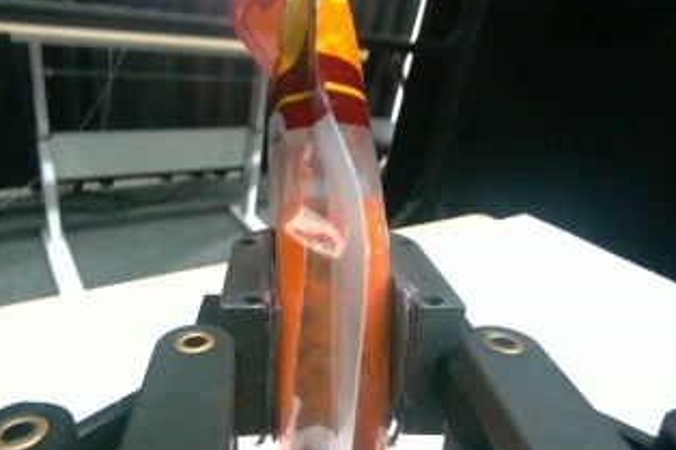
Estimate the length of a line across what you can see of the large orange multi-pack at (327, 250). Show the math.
Physical size ~ 1.9 cm
Endpoints: (277, 255), (386, 246)
Size in the image = sqrt((386 - 277)**2 + (255 - 246)**2) = 109 px
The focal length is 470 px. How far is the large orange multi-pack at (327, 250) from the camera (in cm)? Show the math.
Depth = focal length * physical size / size in the image = 470 * 1.9 / 109 = 8.2 cm
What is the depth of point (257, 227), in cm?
187.2
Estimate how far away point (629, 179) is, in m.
1.09
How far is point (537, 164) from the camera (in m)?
1.28
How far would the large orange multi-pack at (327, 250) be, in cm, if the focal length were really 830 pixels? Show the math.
Depth = focal length * physical size / size in the image = 830 * 1.9 / 109 = 14.5 cm
